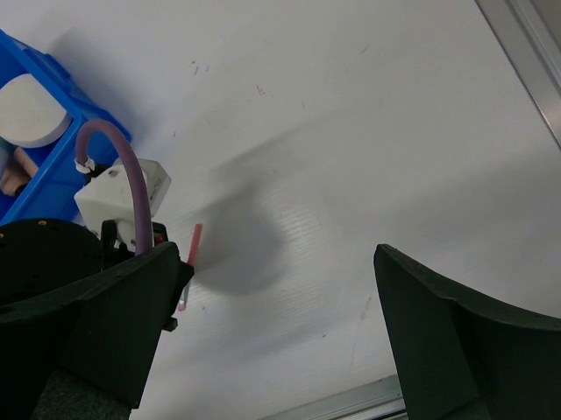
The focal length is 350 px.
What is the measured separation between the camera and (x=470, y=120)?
0.335 metres

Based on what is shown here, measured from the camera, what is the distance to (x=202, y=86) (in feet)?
1.336

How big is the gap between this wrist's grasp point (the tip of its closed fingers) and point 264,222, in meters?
0.235

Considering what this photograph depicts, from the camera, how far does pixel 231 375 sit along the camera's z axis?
0.387 metres

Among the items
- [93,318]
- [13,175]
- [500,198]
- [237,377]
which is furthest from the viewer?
[13,175]

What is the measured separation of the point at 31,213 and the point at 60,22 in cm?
27.1

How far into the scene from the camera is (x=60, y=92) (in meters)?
0.357

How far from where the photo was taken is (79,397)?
8.3 cm

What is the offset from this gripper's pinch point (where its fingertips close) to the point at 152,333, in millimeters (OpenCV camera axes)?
(-43, 27, -25)

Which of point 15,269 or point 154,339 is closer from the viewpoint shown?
point 154,339

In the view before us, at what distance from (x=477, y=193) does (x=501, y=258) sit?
66 millimetres

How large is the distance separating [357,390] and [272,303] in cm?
12.5

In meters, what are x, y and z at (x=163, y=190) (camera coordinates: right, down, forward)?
(-0.100, -0.014, 0.274)

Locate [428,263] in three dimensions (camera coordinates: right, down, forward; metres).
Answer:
(0.139, 0.056, 0.340)

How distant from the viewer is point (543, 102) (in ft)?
1.051

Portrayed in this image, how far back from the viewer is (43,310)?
75 mm

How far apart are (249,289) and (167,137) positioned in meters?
0.206

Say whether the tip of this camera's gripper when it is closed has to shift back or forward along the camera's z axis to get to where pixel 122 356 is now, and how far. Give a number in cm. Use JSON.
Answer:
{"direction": "back", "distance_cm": 4.7}

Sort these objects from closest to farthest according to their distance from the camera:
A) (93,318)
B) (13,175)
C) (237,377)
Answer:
1. (93,318)
2. (237,377)
3. (13,175)

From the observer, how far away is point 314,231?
14.53 inches

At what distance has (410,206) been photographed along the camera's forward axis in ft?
1.135

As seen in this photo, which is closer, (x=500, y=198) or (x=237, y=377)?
(x=500, y=198)

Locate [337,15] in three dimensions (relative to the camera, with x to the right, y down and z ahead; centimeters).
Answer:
(5.4, -20.9, 37.0)

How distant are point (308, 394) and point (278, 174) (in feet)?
0.785

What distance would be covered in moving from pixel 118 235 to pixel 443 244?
0.969 feet

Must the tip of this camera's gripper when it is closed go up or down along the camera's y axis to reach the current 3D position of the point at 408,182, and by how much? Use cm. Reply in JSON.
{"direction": "up", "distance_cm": 4.4}

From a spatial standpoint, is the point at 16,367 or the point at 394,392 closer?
the point at 16,367
